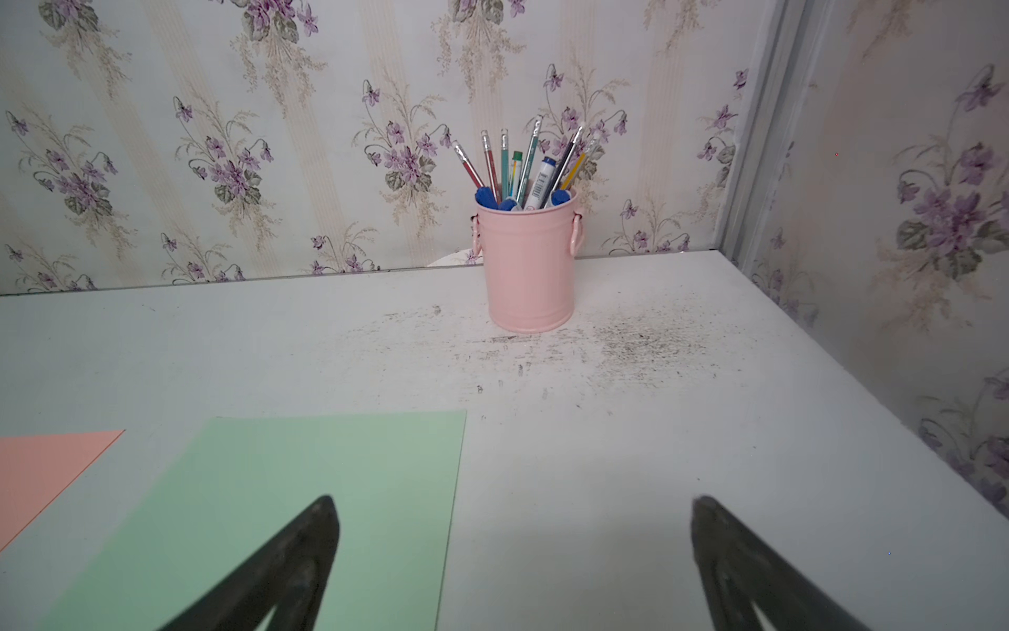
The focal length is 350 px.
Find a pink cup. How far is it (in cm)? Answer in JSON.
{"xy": [530, 242], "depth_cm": 31.6}
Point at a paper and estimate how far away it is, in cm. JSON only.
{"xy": [254, 469], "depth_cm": 24.8}
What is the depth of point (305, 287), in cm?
45.8
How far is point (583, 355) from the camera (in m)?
0.32
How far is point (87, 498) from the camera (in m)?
0.24
